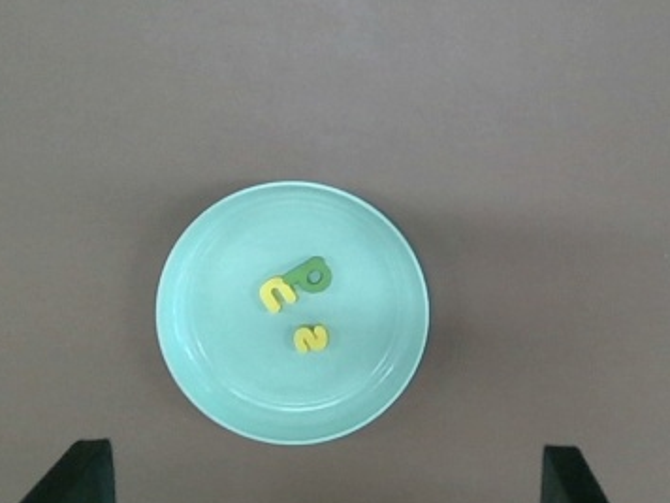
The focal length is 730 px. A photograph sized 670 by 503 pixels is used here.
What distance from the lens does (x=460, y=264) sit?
554mm

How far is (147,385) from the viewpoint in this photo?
1.910 ft

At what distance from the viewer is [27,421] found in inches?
23.29

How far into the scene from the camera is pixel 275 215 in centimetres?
54.8

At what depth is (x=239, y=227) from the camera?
21.68 inches

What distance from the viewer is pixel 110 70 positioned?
537 mm

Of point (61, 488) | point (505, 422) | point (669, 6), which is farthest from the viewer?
point (505, 422)

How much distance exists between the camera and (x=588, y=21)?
51.5cm

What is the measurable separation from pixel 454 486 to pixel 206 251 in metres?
0.270

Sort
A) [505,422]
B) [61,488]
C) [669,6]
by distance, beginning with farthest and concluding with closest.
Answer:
[505,422] > [669,6] > [61,488]

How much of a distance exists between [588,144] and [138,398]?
0.396m

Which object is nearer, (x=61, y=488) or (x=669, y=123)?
(x=61, y=488)

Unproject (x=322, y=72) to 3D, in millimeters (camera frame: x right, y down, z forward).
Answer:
(-9, -132, 530)

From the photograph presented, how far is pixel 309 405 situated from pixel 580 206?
258mm

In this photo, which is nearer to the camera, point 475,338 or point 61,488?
point 61,488

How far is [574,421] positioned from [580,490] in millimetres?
479

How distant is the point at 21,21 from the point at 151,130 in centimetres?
12.1

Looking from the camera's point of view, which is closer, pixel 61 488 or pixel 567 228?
pixel 61 488

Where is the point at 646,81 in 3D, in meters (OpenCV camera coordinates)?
(0.233, -0.126, 0.522)

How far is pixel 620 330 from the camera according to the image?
1.834ft

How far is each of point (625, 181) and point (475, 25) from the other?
164 millimetres

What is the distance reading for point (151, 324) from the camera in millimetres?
573

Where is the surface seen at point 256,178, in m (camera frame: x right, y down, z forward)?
(-0.058, -0.056, 0.548)
